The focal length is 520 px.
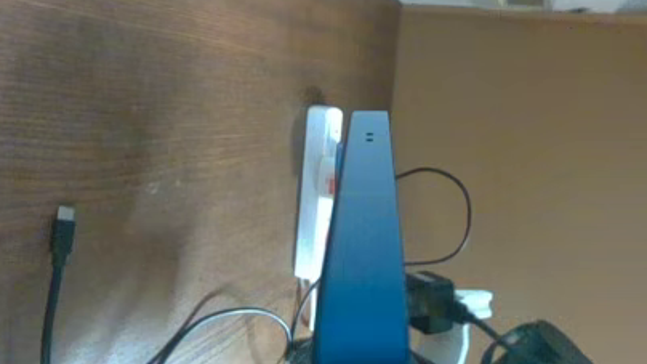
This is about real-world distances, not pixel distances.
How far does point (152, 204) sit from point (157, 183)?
1.5 cm

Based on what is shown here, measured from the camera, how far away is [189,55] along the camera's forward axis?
1.278ft

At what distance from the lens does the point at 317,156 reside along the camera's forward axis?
60.9 centimetres

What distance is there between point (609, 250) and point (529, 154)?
22.0 centimetres

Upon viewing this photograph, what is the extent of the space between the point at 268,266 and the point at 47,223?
28.8cm

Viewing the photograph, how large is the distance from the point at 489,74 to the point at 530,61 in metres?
0.074

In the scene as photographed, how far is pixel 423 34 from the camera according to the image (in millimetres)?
948

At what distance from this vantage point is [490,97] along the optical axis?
0.917 meters

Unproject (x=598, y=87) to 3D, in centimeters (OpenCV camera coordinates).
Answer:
(47.1, -16.3, 85.2)

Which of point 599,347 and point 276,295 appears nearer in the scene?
point 276,295

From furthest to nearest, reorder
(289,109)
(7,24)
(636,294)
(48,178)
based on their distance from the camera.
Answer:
(636,294) > (289,109) > (48,178) > (7,24)

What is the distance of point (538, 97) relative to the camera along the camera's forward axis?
0.887 m

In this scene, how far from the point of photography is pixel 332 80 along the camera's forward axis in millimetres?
666

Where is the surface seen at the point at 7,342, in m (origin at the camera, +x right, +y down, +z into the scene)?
(-0.161, 0.082, 0.280)

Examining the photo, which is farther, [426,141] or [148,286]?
[426,141]

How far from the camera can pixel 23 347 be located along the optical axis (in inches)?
11.34

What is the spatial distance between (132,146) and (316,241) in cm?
31.2

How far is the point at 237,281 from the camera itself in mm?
501

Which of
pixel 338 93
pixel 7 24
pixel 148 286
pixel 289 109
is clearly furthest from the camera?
pixel 338 93

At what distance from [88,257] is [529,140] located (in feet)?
2.545

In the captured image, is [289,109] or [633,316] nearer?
[289,109]

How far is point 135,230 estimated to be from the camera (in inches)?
14.11

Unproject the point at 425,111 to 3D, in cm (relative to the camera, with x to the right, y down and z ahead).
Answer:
(19.1, -13.1, 96.0)
